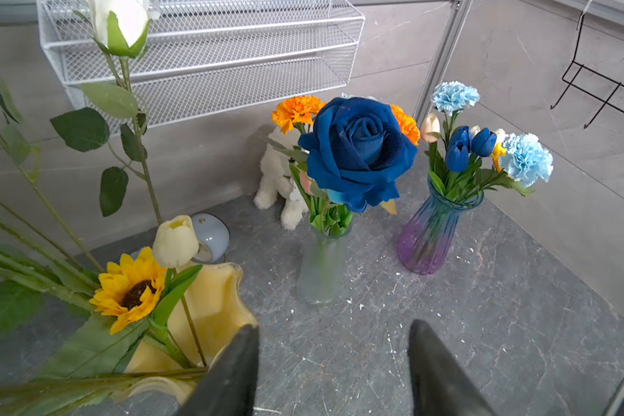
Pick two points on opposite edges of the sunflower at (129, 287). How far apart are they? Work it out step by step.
Physical span: about 6.1 cm
Edges: (114, 263), (146, 315)
Span in pixels = sqrt((146 - 114)^2 + (315 - 263)^2) = 61 px
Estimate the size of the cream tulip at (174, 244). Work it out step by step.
Physical span: about 4.4 cm
Edges: (167, 222), (182, 269)
Span in pixels = sqrt((182 - 167)^2 + (269 - 222)^2) = 49 px
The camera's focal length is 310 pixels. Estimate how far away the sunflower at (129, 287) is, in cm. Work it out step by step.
Depth = focal length * physical span / span in pixels = 310 * 6.1 / 61 = 31.0 cm
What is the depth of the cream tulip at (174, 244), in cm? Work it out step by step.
Depth = focal length * physical span / span in pixels = 310 * 4.4 / 49 = 27.8 cm
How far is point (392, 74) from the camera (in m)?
0.842
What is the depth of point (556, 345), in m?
0.598
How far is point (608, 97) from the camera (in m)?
0.644
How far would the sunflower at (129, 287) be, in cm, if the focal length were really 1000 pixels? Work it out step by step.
Depth = focal length * physical span / span in pixels = 1000 * 6.1 / 61 = 100.0 cm
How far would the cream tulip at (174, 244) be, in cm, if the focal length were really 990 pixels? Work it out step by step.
Depth = focal length * physical span / span in pixels = 990 * 4.4 / 49 = 88.9 cm
